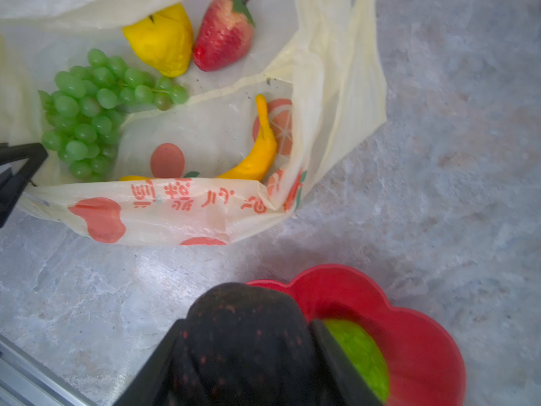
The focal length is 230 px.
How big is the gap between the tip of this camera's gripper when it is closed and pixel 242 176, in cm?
16.1

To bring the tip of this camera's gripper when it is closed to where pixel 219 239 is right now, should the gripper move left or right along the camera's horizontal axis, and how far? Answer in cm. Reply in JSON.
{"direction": "left", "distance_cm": 4.1}

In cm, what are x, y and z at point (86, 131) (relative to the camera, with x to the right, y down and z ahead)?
(-19.1, -6.9, 22.0)

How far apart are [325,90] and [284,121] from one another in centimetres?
9.6

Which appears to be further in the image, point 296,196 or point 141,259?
point 141,259

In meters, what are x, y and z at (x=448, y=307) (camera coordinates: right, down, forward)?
(0.180, 0.099, 0.247)

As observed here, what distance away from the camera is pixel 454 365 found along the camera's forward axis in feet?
0.646

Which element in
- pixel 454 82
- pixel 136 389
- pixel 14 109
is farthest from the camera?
pixel 454 82

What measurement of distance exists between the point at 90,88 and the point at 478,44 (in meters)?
0.397

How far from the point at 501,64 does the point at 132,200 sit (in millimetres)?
386

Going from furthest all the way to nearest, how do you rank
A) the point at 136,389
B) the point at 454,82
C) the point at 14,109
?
the point at 454,82, the point at 14,109, the point at 136,389

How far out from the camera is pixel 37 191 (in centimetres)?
20.7

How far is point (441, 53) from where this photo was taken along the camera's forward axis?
0.251 meters

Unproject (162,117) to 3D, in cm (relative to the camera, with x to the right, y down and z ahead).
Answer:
(-13.1, -9.6, 26.4)

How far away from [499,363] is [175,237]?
338 mm

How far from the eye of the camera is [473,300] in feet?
0.808

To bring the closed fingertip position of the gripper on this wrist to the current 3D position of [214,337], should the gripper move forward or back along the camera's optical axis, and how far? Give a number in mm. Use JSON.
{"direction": "back", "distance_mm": 28}

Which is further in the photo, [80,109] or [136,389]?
[80,109]

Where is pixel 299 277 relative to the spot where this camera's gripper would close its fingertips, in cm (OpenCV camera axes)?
(3.2, 1.1, 10.8)

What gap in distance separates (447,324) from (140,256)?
341mm

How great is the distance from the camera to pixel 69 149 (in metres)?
0.211

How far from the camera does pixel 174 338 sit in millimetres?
73

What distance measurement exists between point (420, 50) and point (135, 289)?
403 millimetres

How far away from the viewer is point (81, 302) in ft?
0.860

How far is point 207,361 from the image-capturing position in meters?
0.064

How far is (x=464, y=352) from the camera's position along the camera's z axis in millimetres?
246

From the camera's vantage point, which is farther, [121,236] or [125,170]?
[125,170]
